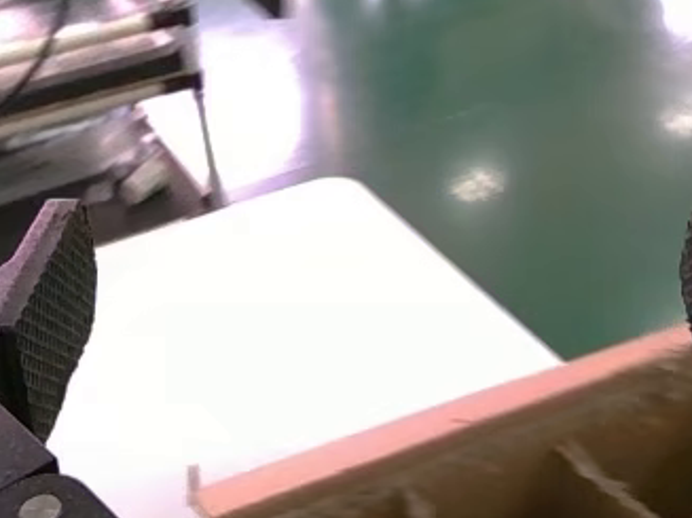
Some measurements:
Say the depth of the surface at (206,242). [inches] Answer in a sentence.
Judging by eye, the surface at (206,242) is 44.3 inches from the camera.
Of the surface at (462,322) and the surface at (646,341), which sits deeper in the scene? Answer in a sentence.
For the surface at (462,322) versus the surface at (646,341), the deeper object is the surface at (462,322).
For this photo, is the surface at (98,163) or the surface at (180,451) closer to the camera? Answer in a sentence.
Measured from the camera, the closer of the surface at (98,163) and the surface at (180,451) is the surface at (180,451).
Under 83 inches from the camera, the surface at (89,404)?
Yes.
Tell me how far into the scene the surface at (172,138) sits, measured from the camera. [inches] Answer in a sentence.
The camera's distance to the surface at (172,138) comes out to 80.1 inches.
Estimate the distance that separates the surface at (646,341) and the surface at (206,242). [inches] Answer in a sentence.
The direct distance between the surface at (646,341) and the surface at (206,242) works out to 27.0 inches.
